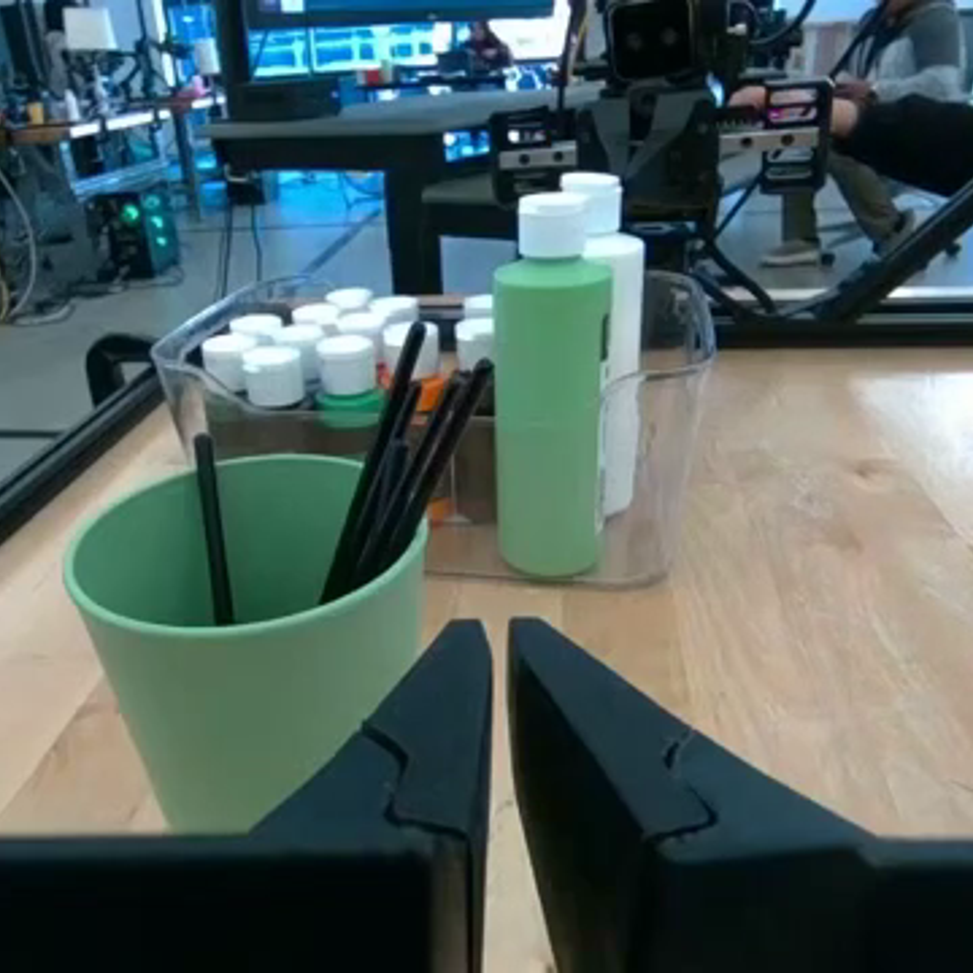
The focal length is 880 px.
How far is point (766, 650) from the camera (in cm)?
35.0
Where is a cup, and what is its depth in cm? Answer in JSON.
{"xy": [247, 698], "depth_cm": 18.7}
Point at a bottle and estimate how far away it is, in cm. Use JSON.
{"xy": [552, 285], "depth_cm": 34.4}
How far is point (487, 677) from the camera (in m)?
0.088
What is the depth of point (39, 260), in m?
4.344
